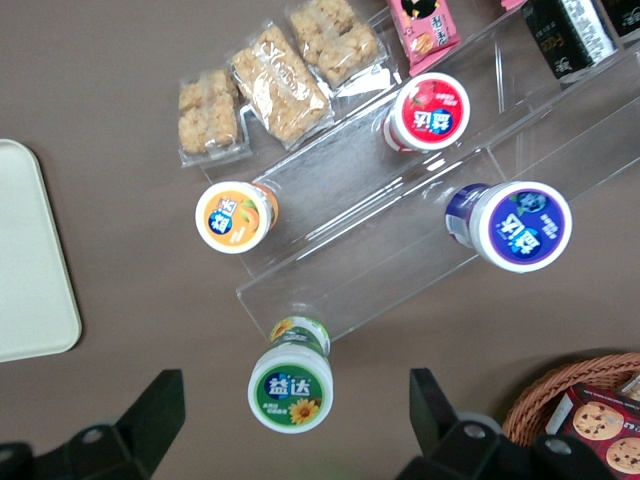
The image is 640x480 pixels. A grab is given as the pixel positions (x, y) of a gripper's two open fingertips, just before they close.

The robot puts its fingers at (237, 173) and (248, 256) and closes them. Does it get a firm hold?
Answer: Yes

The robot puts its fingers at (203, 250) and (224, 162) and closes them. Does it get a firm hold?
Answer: Yes

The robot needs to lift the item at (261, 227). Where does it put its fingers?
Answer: [[226, 170], [255, 258]]

